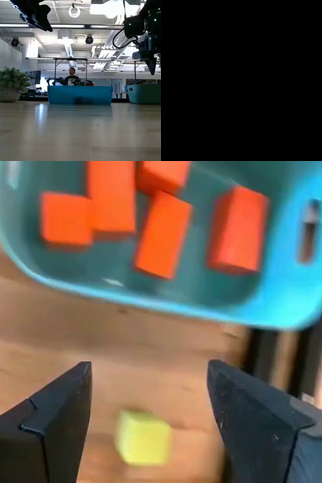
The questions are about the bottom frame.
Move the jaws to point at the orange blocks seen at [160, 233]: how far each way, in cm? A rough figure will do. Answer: Adjust 2 centimeters right and 4 centimeters up.
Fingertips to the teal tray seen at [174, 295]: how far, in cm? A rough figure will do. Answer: 15 centimeters.
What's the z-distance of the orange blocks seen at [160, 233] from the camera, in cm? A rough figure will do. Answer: Estimated at 22 centimeters.
